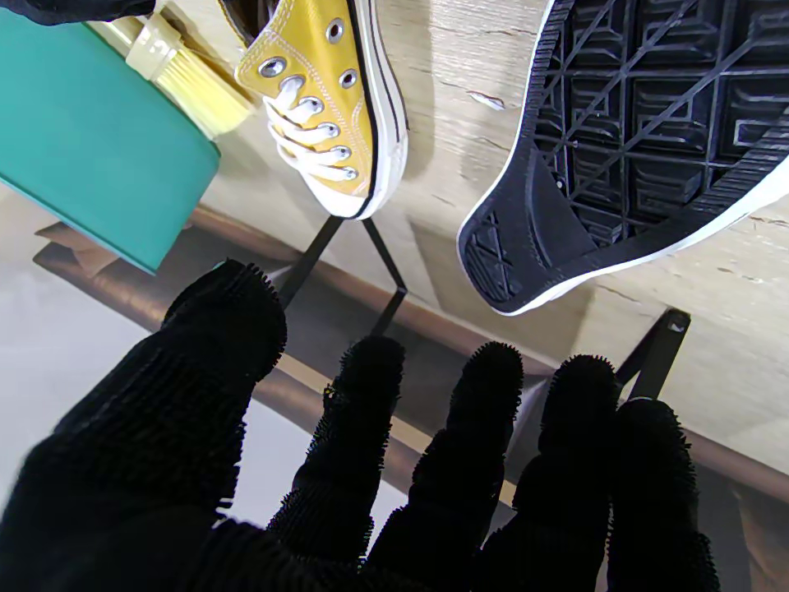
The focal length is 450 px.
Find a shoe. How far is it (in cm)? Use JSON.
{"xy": [313, 64], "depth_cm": 20.0}
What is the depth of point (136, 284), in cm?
66.5
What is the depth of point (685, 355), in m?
0.333
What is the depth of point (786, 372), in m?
0.284
